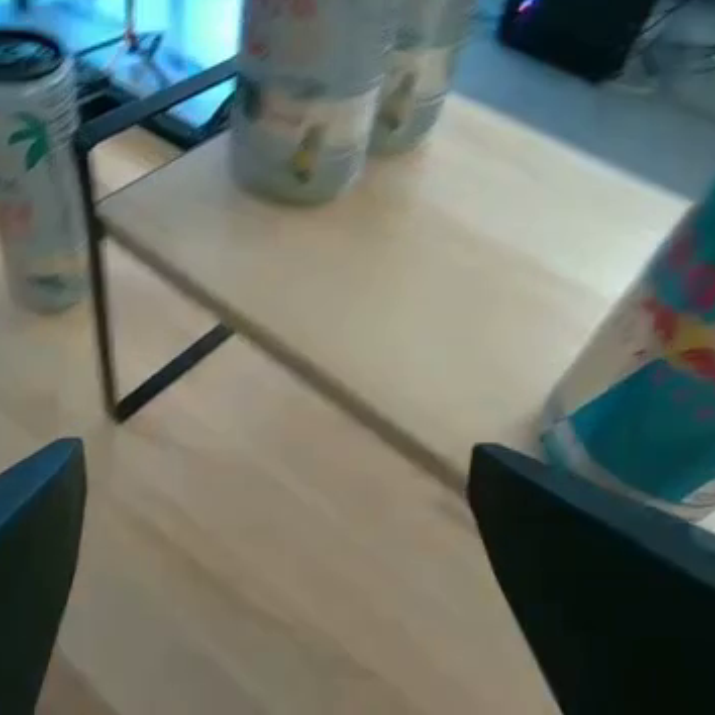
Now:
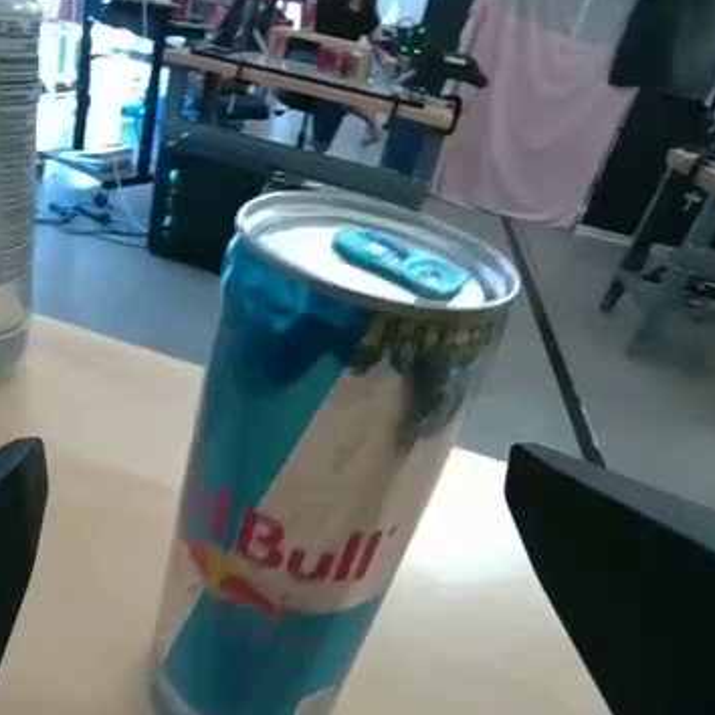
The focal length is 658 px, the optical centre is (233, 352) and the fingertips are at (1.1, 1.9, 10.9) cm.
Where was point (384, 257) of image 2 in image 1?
out of view
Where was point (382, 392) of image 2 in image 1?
out of view
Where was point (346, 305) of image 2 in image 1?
out of view
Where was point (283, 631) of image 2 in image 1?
out of view
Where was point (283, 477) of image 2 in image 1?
out of view
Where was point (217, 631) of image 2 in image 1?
[655, 397]
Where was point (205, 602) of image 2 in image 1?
[652, 369]
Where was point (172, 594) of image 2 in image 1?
[601, 356]
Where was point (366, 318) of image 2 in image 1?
out of view
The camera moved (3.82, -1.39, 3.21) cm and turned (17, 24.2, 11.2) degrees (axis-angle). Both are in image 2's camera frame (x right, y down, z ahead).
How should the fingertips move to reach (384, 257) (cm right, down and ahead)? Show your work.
Same point in image 1: out of view, so can't triangulate
Estimated depth ≈ 11.2 cm
Right of the camera = (x - centre x) × depth / focal length = (384 - 233) × 11.2 / 658 = 2.6 cm
Down from the camera = (y - centre y) × depth / focal length = (257 - 352) × 11.2 / 658 = -1.6 cm
Offset = (right, down, depth) - fingertips = (2.6, -1.6, 11.2) - (1.1, 1.9, 10.9) = (1.5, -3.5, 0.3) cm
Would the fingertips close on that exact spot? no
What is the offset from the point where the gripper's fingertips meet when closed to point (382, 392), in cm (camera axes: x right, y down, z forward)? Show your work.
Same point in image 1: out of view, so can't triangulate
Estimated depth ≈ 11.0 cm
Right of the camera = (x - centre x) × depth / focal length = (382 - 233) × 11.0 / 658 = 2.5 cm
Down from the camera = (y - centre y) × depth / focal length = (392 - 352) × 11.0 / 658 = 0.7 cm
Offset = (right, down, depth) - fingertips = (2.5, 0.7, 11.0) - (1.1, 1.9, 10.9) = (1.4, -1.2, 0.1) cm
Would the fingertips close on that exact spot? maybe
